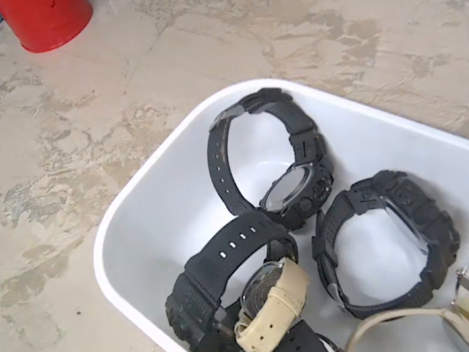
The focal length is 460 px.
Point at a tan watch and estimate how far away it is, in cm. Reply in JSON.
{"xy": [276, 289], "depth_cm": 22.7}
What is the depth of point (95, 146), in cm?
41.3
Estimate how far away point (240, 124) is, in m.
0.311
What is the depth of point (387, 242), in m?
0.287
